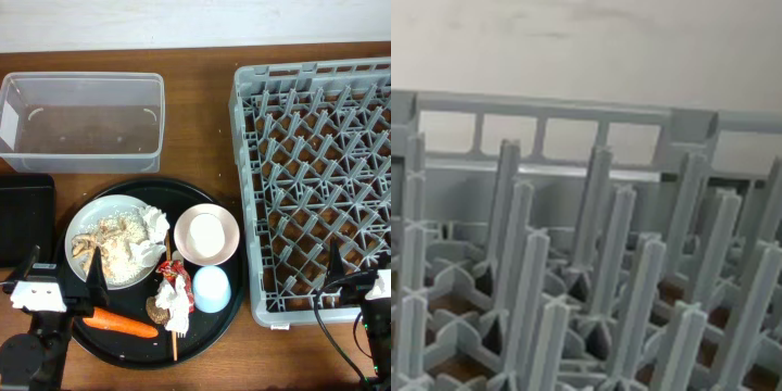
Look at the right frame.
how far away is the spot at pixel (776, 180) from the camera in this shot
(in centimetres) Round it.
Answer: It's roughly 49 centimetres from the lens.
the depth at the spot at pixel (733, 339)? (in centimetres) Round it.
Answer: About 38 centimetres from the camera.
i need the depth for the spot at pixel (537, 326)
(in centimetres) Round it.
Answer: Roughly 28 centimetres from the viewpoint.
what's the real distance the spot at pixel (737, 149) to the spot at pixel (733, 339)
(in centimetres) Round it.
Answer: It's about 19 centimetres.
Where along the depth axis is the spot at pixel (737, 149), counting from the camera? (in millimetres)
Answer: 544 millimetres.
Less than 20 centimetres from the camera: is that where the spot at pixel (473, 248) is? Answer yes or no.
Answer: No
